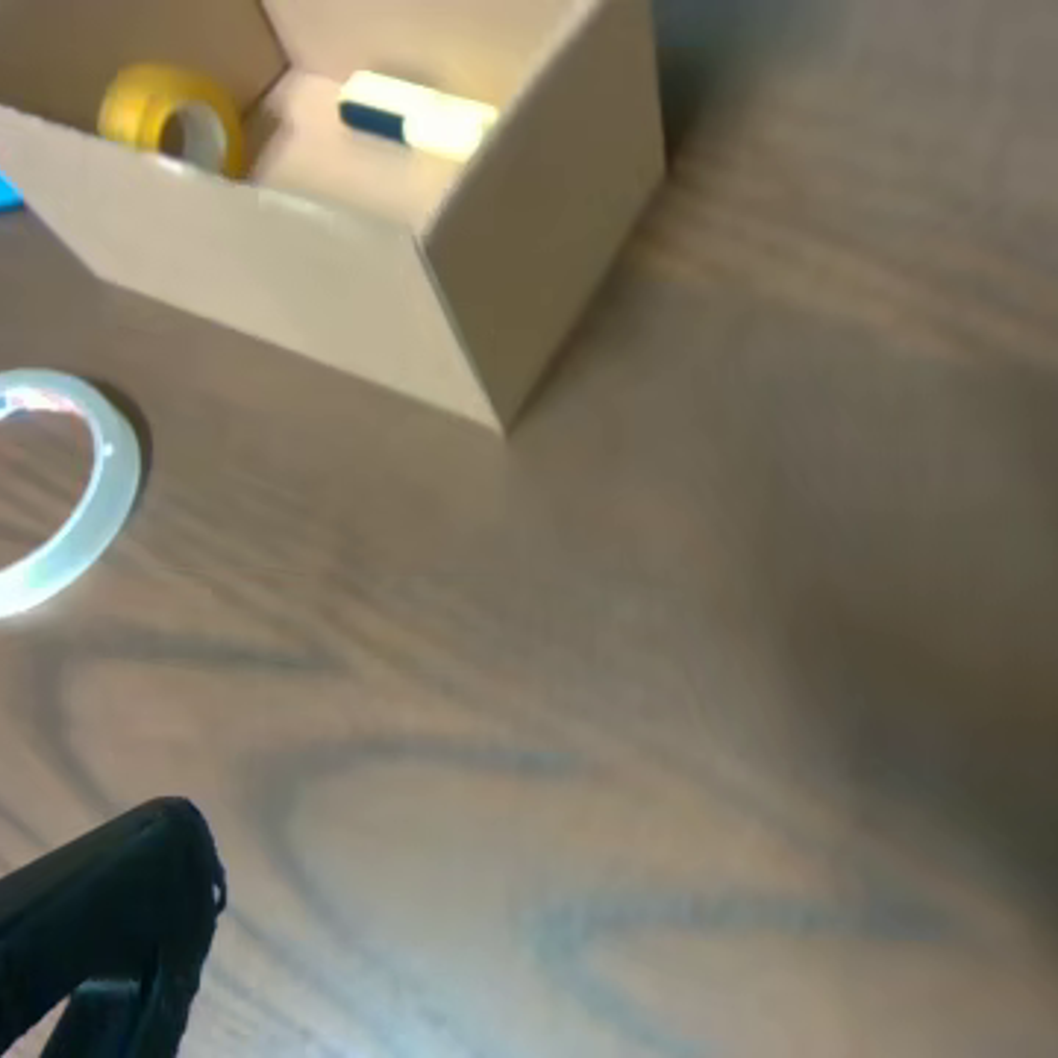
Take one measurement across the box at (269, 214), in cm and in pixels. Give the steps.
Physical size: about 21.5 cm
Endpoints: (36, 214), (639, 214)
Apparent size = 639 - 36 = 603 px
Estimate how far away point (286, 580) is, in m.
0.316
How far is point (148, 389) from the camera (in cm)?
35.3
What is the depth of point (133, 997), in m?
0.083
